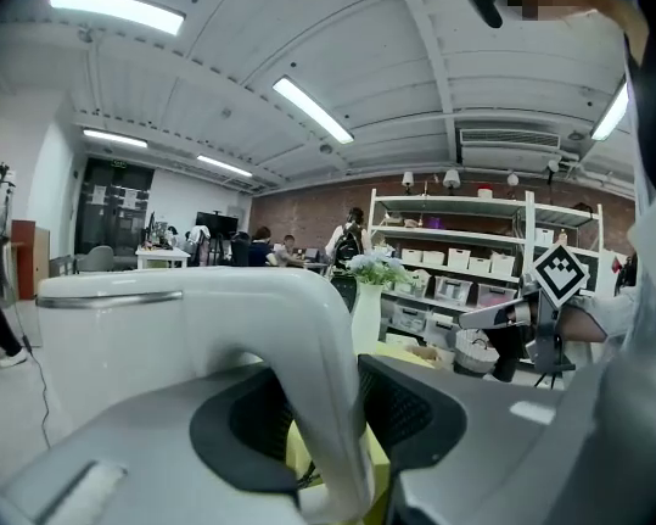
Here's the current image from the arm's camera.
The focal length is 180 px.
What's the camera's distance to pixel x=386, y=328?
7 ft

How far does pixel x=319, y=133 lie from the point of view of this shot?
8 ft

What's the distance between pixel x=386, y=328 and pixel x=194, y=133?
15 ft

Estimate depth: pixel x=415, y=173.
9 ft

